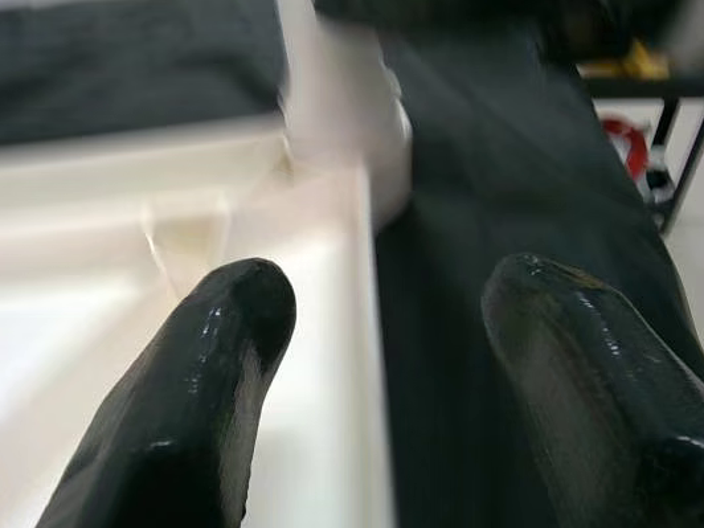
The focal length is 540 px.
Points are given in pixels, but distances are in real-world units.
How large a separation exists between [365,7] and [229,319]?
13.9 centimetres

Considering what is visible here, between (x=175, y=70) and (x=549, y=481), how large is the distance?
370 millimetres

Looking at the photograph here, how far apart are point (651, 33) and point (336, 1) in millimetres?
101

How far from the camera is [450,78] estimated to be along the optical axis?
0.315m

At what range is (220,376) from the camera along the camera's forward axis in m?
0.064

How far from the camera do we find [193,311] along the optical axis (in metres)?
0.075

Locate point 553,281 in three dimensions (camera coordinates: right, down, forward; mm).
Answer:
(30, 3, 81)

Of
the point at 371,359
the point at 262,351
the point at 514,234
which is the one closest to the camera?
the point at 262,351

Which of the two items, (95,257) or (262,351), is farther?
(95,257)

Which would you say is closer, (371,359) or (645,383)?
(645,383)

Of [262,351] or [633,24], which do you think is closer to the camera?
[262,351]

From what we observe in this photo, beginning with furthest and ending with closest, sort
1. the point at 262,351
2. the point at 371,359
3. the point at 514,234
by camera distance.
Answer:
the point at 514,234 > the point at 371,359 > the point at 262,351

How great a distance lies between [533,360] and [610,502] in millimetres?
22

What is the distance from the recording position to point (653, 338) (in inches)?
2.69

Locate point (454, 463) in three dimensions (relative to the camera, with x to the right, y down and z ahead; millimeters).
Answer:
(26, 51, 137)

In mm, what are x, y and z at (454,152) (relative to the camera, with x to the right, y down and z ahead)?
(50, -54, 261)

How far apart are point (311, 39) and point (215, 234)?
0.284 feet

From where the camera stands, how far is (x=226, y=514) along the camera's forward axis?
63 mm

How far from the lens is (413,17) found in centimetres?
17.1

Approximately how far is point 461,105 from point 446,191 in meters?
0.080

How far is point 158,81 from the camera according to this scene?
36.1 cm

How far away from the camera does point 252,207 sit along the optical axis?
225mm

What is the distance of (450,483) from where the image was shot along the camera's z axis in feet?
0.439
